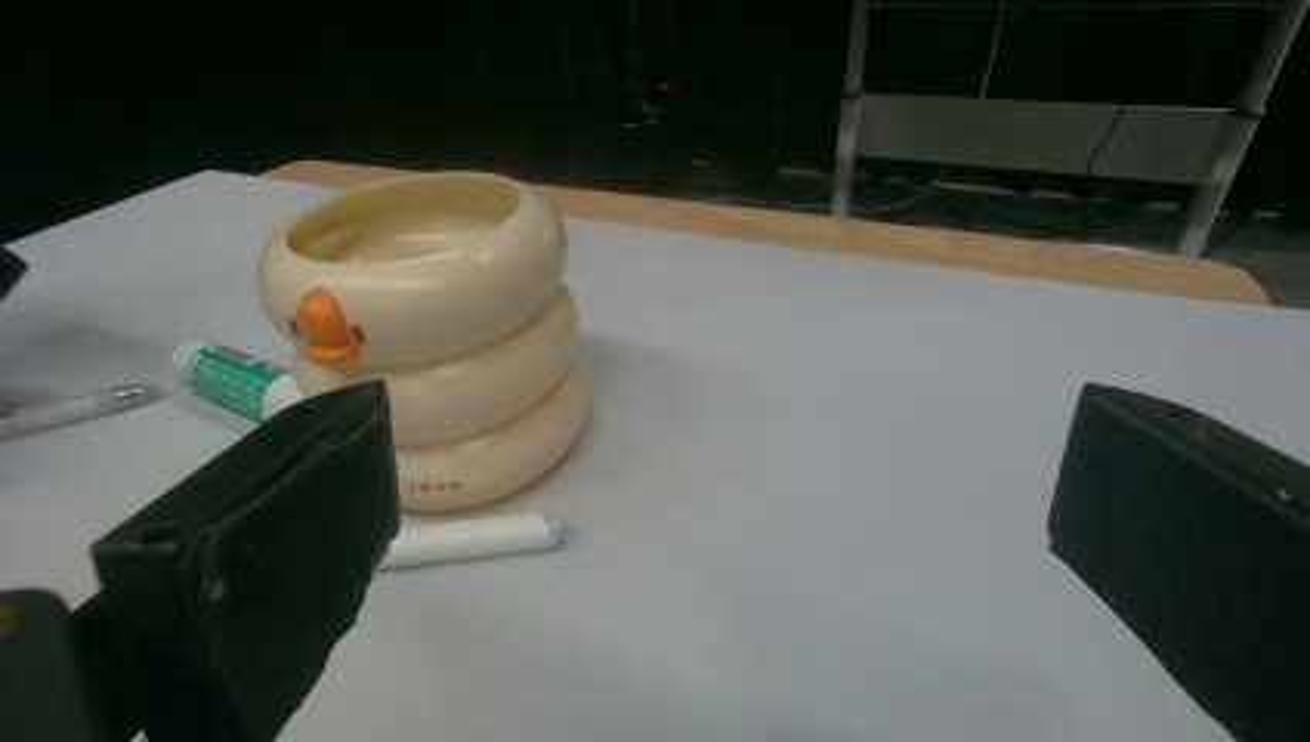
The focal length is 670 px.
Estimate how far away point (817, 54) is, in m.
1.746
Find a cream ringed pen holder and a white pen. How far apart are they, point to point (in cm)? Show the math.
Cream ringed pen holder: at (415, 298), depth: about 19.2 cm
White pen: at (112, 400), depth: about 30.8 cm
Difference in the image plane: about 18.5 cm
Depth difference = 30.8 - 19.2 = 11.6 cm
Total distance = sqrt(difference in the image plane^2 + depth difference^2) = sqrt(18.5^2 + 11.6^2) = 21.8 cm
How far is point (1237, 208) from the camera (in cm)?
174.8
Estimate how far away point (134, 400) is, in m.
0.311
